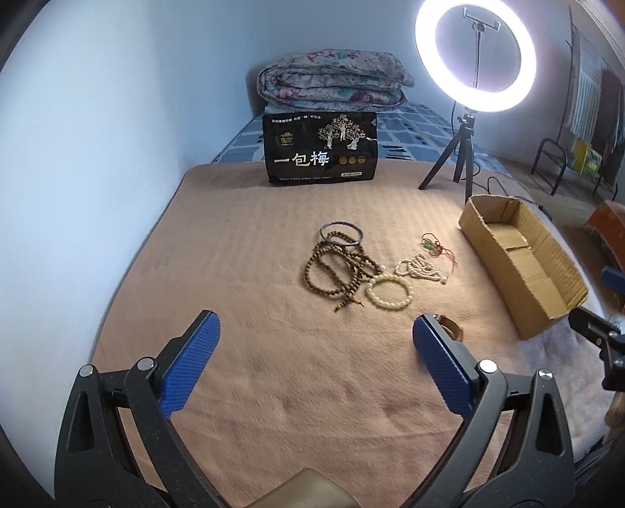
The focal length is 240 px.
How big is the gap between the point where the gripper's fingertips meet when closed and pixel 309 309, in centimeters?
17.0

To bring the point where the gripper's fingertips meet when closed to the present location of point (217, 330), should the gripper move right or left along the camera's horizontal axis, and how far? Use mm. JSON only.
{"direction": "left", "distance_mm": 47}

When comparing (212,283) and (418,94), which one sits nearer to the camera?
(212,283)

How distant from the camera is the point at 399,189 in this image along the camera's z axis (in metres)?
0.488

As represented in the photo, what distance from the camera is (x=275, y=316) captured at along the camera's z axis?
28.7 cm

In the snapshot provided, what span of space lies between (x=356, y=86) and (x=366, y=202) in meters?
0.831

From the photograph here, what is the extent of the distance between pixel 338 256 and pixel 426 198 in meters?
0.258

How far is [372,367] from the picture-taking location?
236 mm

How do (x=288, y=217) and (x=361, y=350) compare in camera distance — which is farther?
(x=288, y=217)

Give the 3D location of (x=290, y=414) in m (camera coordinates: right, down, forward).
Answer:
(-0.024, 0.173, 0.204)

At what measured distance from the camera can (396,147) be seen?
686 millimetres

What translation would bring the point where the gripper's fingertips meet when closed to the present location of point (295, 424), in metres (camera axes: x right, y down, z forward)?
(-0.018, 0.147, 0.066)

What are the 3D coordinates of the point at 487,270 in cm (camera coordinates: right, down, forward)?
(28.2, 3.9, 31.6)

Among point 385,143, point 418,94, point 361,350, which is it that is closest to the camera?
point 361,350

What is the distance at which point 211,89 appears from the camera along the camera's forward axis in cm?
60.6

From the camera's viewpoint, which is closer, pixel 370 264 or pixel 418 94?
pixel 370 264

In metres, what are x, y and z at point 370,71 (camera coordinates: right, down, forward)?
(0.256, -0.787, 0.849)

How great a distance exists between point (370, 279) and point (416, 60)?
1578mm

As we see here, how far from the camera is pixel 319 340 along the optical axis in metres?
0.264

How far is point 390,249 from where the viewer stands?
362 millimetres

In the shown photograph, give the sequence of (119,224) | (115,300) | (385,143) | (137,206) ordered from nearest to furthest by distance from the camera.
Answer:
1. (115,300)
2. (119,224)
3. (137,206)
4. (385,143)

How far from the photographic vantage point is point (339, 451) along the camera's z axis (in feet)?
0.565

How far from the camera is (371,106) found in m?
1.011

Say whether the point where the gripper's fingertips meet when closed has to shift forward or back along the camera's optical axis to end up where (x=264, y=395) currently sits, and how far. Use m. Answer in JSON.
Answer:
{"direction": "forward", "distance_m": 0.088}

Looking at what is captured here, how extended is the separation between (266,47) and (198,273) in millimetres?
1442

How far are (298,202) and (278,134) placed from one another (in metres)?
0.145

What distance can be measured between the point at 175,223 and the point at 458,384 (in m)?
0.497
